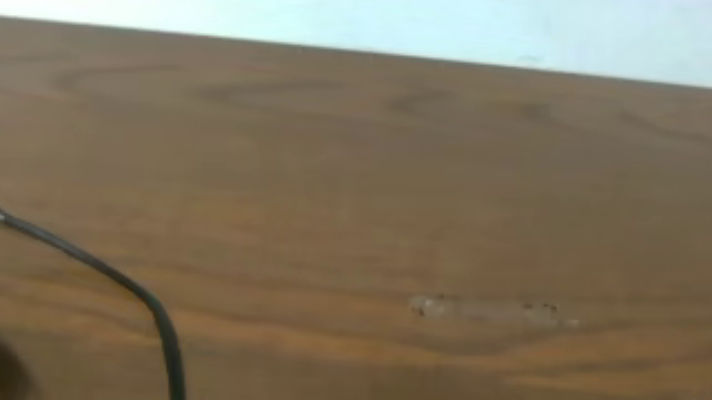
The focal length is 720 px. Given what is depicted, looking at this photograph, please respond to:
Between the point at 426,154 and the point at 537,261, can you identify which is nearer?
the point at 537,261

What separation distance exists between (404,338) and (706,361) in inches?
5.48

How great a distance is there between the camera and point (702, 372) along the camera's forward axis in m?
0.316

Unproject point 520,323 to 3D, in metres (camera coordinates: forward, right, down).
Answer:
(0.336, 0.078, 0.058)

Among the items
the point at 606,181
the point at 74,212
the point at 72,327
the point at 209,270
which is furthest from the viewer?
the point at 606,181

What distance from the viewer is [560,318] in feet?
1.118

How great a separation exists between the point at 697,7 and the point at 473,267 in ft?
1.090

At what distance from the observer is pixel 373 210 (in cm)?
40.7

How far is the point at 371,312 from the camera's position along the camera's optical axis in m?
0.335

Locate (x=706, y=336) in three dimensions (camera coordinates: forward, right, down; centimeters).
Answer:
(33.7, 16.8, 6.5)

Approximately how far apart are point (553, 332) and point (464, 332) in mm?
43

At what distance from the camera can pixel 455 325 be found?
332 mm

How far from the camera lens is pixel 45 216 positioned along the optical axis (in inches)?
14.99

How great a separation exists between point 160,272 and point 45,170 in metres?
0.119

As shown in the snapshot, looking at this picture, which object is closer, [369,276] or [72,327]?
[72,327]

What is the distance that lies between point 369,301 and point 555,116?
0.819 feet

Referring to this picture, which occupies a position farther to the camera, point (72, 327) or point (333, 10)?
point (333, 10)

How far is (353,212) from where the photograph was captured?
15.90 inches

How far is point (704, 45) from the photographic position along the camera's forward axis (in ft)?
1.882

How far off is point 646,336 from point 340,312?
145mm

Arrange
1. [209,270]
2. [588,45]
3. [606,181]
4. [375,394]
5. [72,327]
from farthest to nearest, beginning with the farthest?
1. [588,45]
2. [606,181]
3. [209,270]
4. [72,327]
5. [375,394]

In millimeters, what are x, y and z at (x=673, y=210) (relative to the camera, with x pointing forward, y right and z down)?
(429, 191, 6)

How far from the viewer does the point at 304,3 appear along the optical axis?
0.581 m
